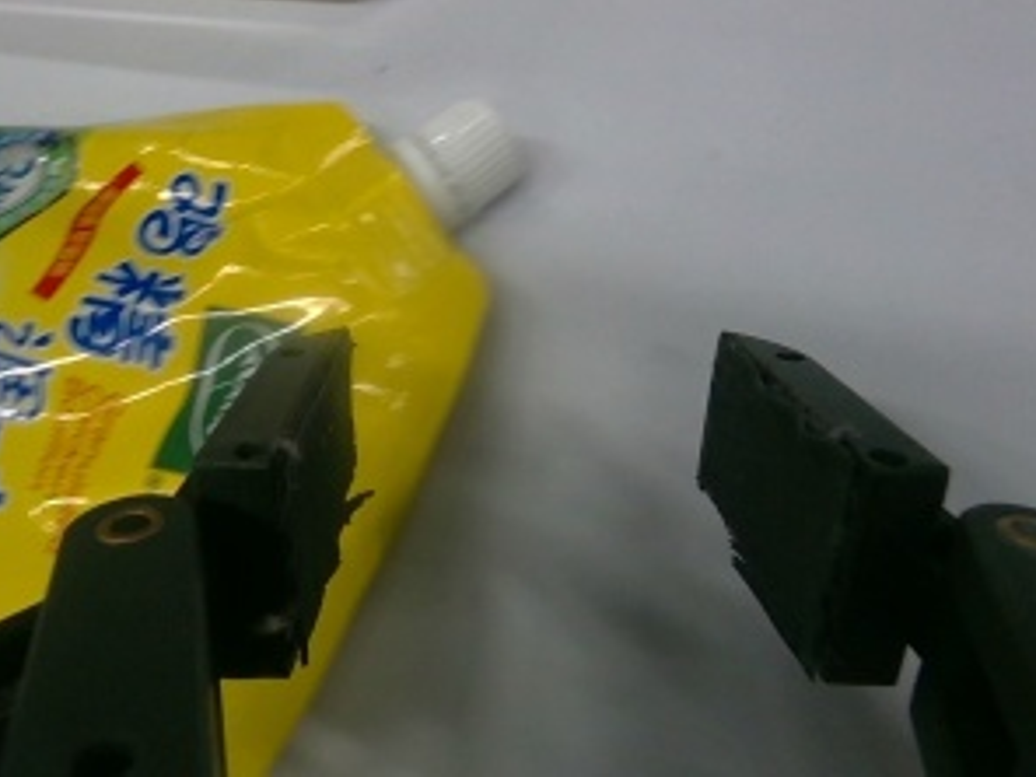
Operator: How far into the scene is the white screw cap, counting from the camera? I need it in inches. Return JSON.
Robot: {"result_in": 6.4}
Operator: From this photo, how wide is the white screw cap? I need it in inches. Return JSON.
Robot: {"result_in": 0.9}
